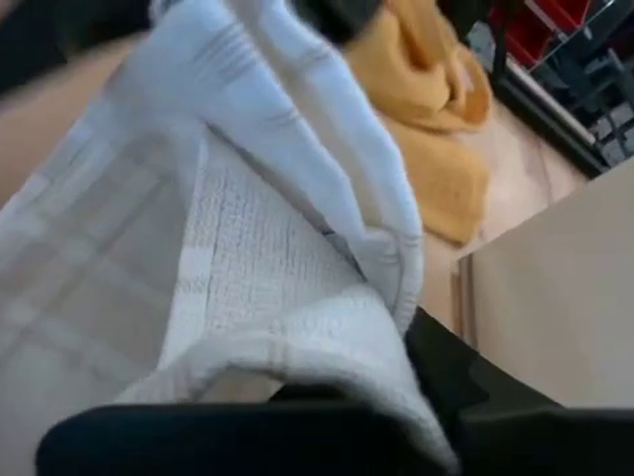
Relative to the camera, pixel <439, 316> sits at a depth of 26.0 cm.
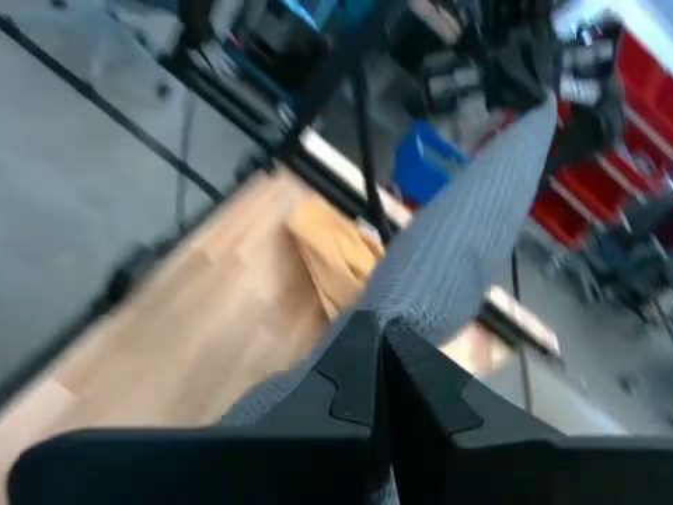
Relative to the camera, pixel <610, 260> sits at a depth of 372.2 cm.
